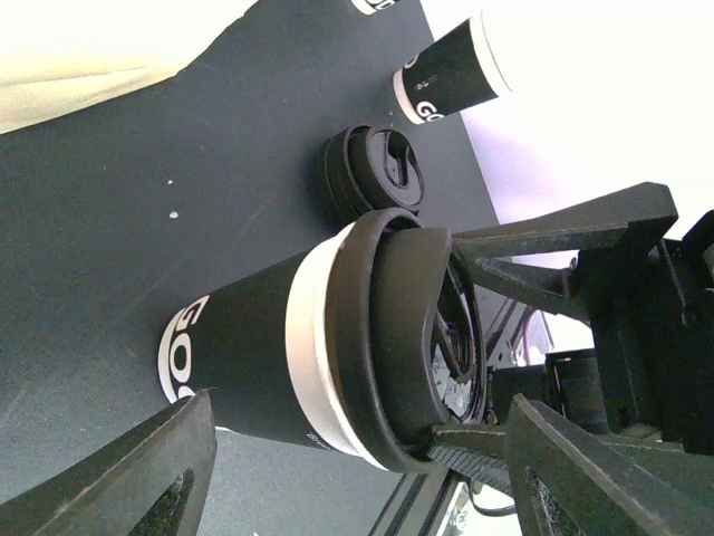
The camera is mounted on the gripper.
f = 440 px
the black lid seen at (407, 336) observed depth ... 116 millimeters
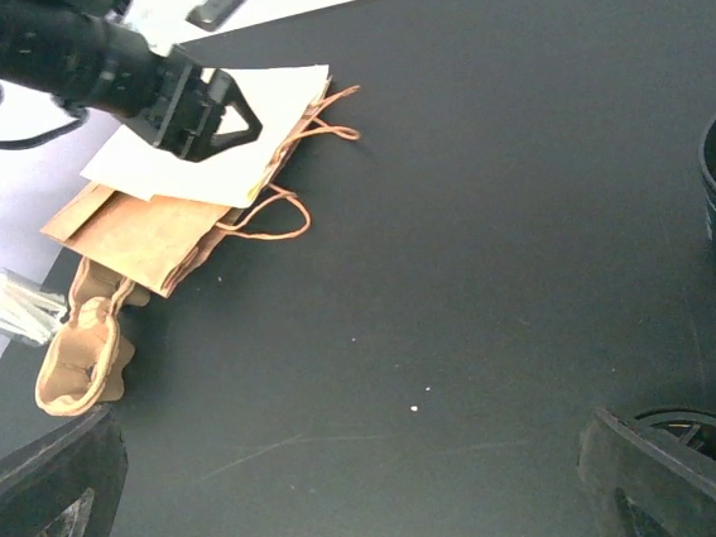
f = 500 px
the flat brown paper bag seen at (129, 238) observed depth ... 548 millimeters
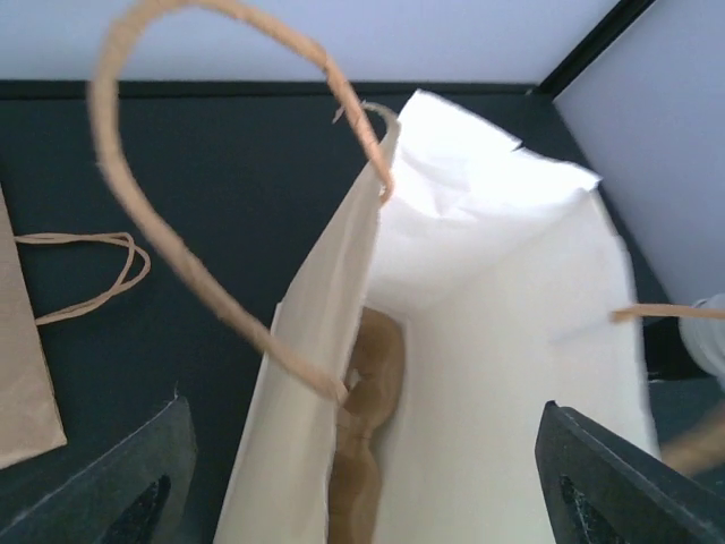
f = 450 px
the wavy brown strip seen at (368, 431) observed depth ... 369 millimeters
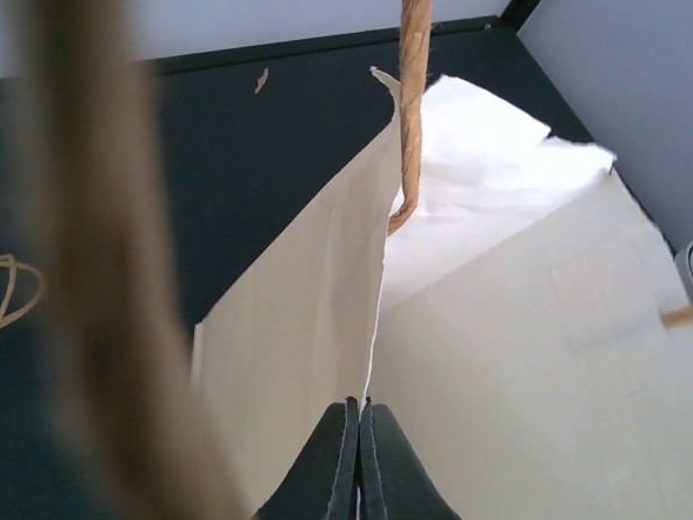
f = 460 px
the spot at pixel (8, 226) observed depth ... 367 millimeters
